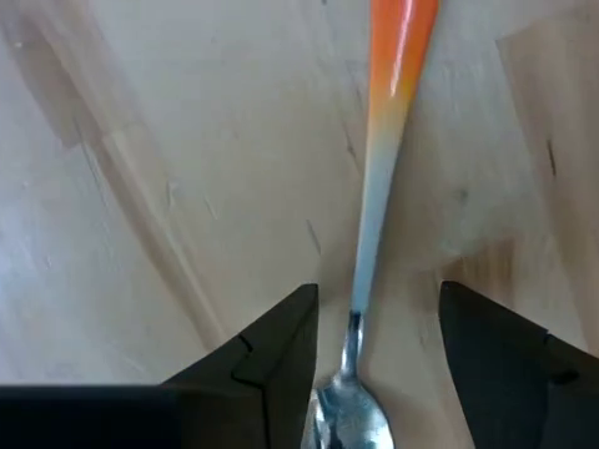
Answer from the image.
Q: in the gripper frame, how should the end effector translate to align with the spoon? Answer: Left 0.01 m and down 0.04 m.
